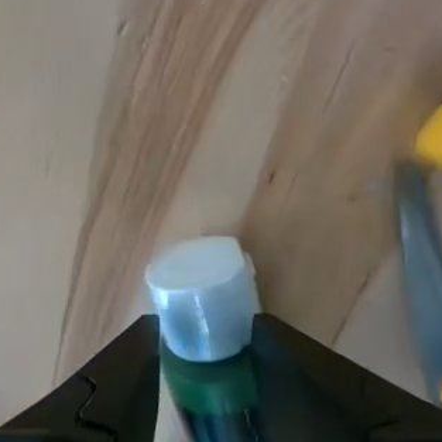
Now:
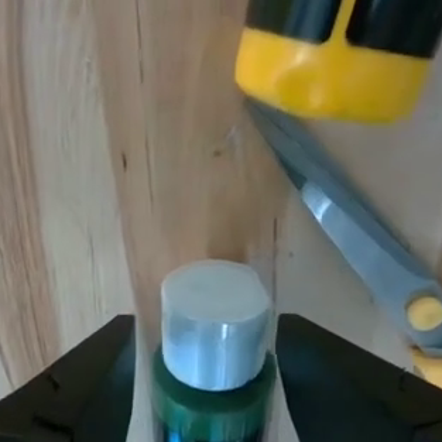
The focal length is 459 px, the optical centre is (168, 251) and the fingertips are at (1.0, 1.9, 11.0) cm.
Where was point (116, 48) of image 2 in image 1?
[314, 78]
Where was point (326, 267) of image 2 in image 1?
[393, 326]
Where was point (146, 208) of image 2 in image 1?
[269, 222]
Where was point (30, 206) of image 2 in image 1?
[169, 184]
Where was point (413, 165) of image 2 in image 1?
out of view
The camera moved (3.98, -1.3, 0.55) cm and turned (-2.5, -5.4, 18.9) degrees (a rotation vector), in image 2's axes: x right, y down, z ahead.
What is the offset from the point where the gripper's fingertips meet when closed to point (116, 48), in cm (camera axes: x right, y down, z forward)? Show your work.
Same point in image 1: (314, 78)
Lens distortion: small
Without the rotation = (314, 78) rotated by (2.5, 5.4, -18.9) degrees = (294, 2)
Shift in x = 294 − 116 = 178 px
Pixels from centre = 294 − 168 = 126 px
Depth = (focal length × move right − pixels from centre × move ahead) / shift = (459 × 3.98 − 126 × 0.55) / 178 = (1826.82 − 69.3) / 178 = 1757.52 / 178 = 9.9 cm
Right of the camera = (x − centre x) × depth / focal length = (116 − 168) × 9.9 / 459 = -1.1 cm
Down from the camera = (y − centre y) × depth / focal length = (48 − 251) × 9.9 / 459 = -4.4 cm
From the fingertips = (right, down, depth) − fingertips = (-1.1, -4.4, 9.9) − (1.0, 1.9, 11.0) = (-2.1, -6.3, -1.1) cm
Between the fingers? no
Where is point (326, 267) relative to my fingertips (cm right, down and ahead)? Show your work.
Same point in image 1: (393, 326)
Lens distortion: small
Without the rotation = (393, 326) rotated by (2.5, 5.4, -18.9) degrees = (458, 221)
Shift in x = 458 − 326 = 132 px
Pixels from centre = 458 − 168 = 290 px
Depth = (focal length × move right − pixels from centre × move ahead) / shift = (459 × 3.98 − 290 × 0.55) / 132 = (1826.82 − 159.5) / 132 = 1667.32 / 132 = 12.6 cm
Right of the camera = (x − centre x) × depth / focal length = (326 − 168) × 12.6 / 459 = 4.3 cm
Down from the camera = (y − centre y) × depth / focal length = (267 − 251) × 12.6 / 459 = 0.4 cm
From the fingertips = (right, down, depth) − fingertips = (4.3, 0.4, 12.6) − (1.0, 1.9, 11.0) = (3.3, -1.5, 1.6) cm
Between the fingers? no
